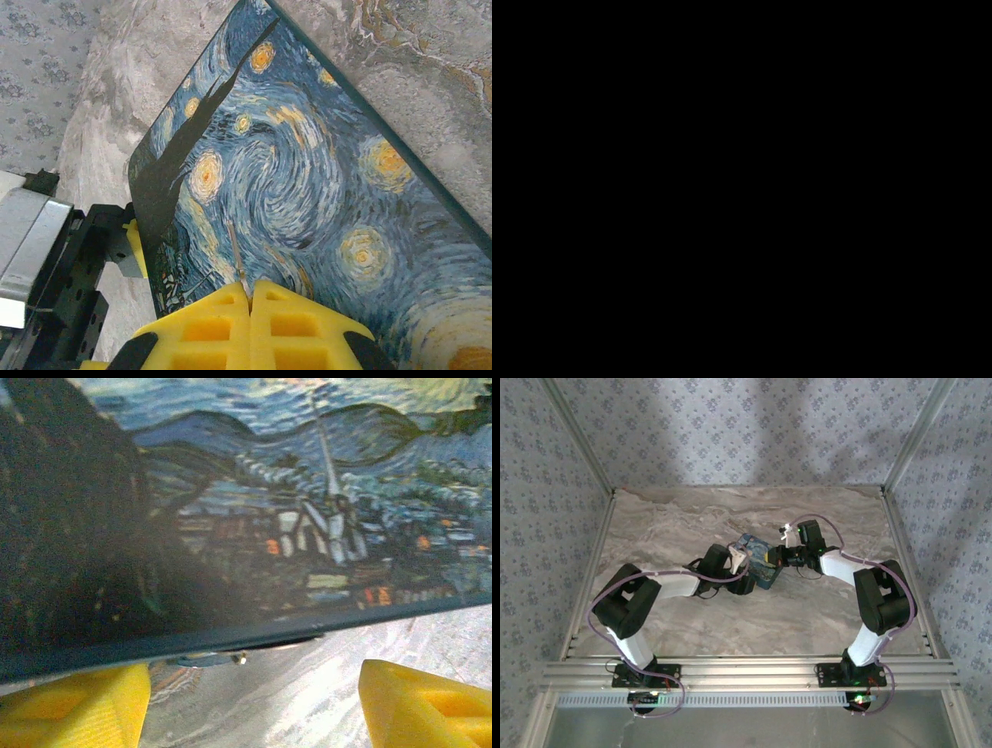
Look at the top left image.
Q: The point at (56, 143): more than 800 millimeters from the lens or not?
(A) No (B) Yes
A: (A)
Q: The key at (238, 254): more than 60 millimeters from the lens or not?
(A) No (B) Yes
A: (B)
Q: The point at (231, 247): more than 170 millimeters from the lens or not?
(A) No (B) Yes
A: (A)
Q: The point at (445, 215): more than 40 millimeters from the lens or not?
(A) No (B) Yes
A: (B)
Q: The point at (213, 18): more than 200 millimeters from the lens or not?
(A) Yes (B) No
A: (A)
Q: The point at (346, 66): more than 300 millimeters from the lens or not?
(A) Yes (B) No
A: (B)
